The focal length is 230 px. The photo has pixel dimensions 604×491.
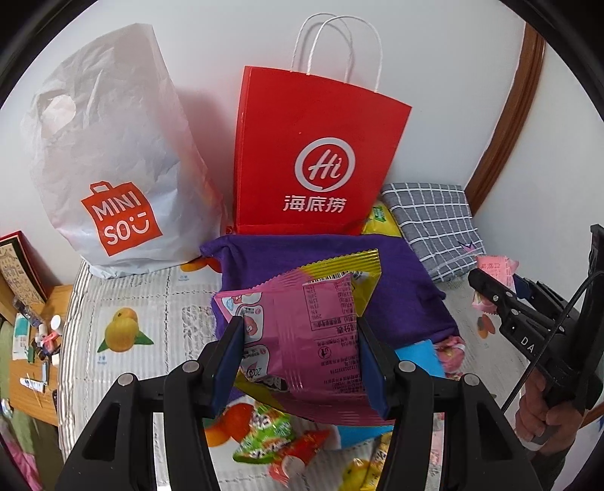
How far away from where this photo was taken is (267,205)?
0.316 meters

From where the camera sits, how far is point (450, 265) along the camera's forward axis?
0.401m

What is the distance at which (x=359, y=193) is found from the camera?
0.338 m

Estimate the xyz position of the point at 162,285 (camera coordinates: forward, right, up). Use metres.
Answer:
(0.288, -0.192, -0.032)

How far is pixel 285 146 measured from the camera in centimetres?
25.2

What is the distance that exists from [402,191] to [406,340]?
1.021 ft

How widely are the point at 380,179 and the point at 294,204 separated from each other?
0.142 metres

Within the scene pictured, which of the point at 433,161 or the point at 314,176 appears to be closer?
the point at 314,176

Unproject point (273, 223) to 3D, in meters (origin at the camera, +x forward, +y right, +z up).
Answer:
(0.344, -0.036, 0.059)

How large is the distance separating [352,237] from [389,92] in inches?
11.30

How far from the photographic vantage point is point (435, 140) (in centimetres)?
41.6

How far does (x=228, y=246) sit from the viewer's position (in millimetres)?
314

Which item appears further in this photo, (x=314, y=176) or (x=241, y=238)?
(x=241, y=238)

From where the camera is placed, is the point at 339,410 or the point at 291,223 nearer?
the point at 339,410

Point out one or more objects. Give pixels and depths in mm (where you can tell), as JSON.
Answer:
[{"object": "red paper bag", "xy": [317, 150], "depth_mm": 266}, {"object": "green packet", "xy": [264, 434], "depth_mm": 160}, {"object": "purple towel", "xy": [289, 253], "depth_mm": 363}, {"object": "wooden side table", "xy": [37, 403]}, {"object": "white plastic bag", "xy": [113, 158], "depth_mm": 152}]

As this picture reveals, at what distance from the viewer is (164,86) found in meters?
0.150

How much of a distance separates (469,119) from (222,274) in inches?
25.78

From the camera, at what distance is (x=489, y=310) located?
0.492ft
